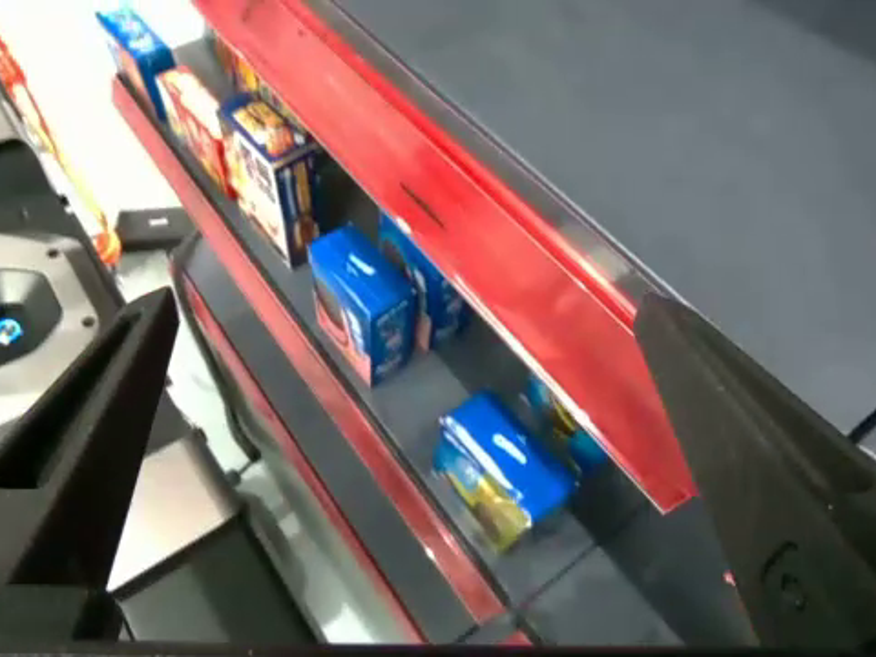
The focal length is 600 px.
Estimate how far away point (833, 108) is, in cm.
19.4
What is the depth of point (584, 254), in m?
0.180
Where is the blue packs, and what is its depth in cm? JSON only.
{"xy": [369, 312], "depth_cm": 50.0}
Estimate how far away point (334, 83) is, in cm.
24.2
